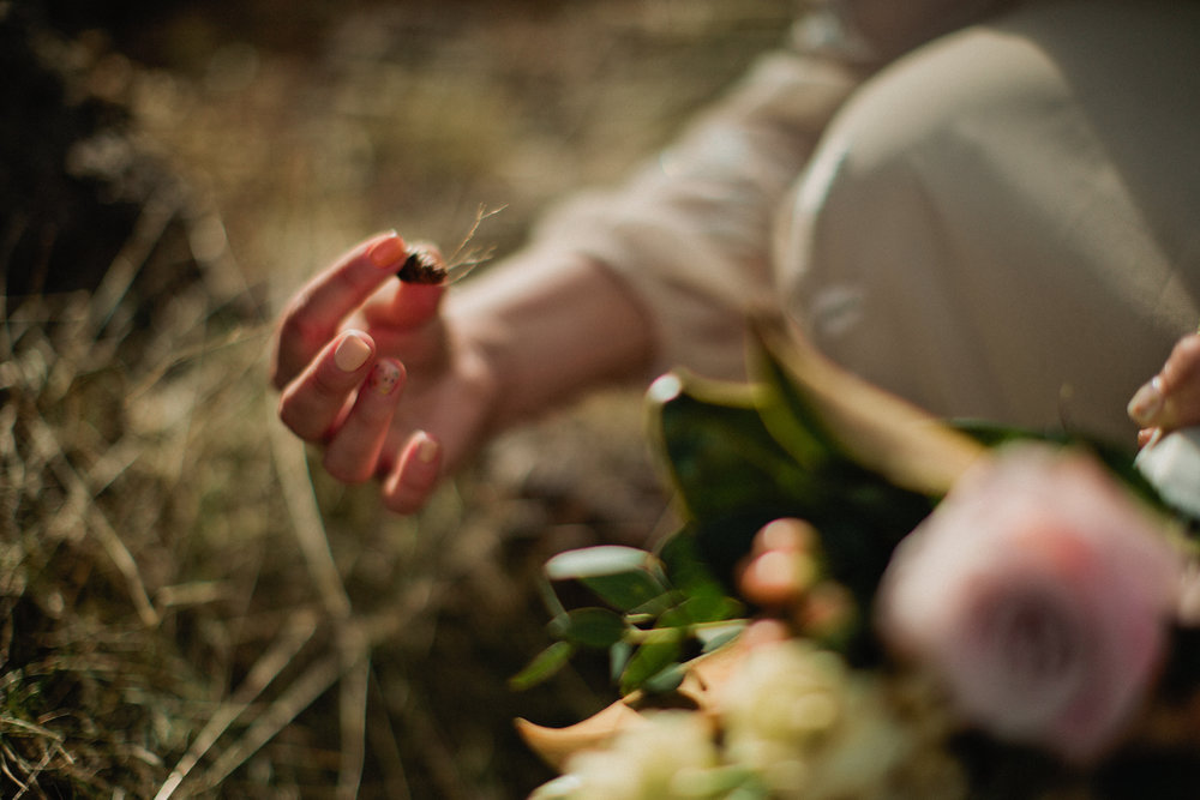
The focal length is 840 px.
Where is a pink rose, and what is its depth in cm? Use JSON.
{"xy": [1036, 600], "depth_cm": 19.7}
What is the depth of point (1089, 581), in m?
0.196
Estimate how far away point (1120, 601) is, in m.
0.197
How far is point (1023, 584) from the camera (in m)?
0.196
